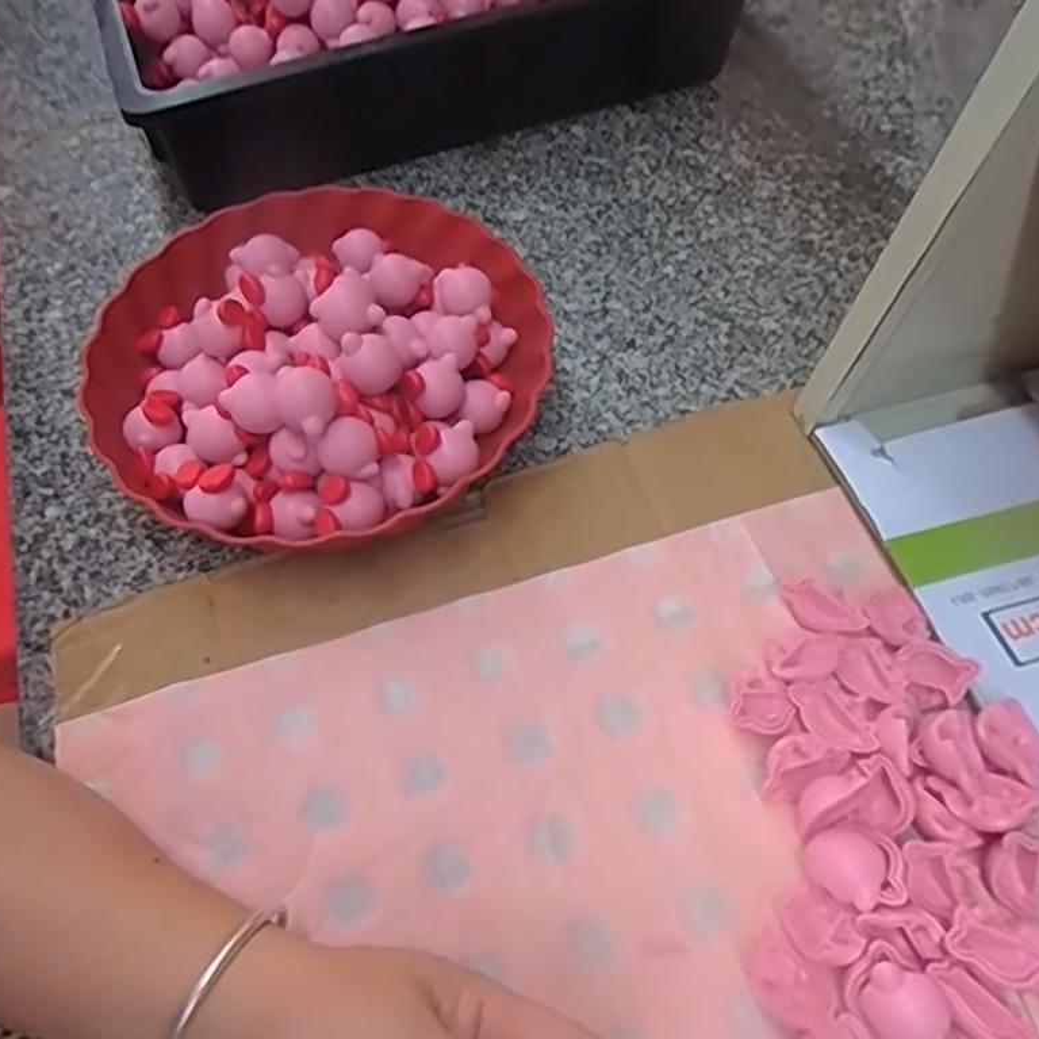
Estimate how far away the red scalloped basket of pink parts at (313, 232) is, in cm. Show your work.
Edge pixels: (81, 367), (551, 367)
Real size ~ 25.5 cm
Size in the image = 551 - 81 = 470 px
Focal length ~ 790 px
Depth = focal length * real size / size in the image = 790 * 25.5 / 470 = 42.9 cm
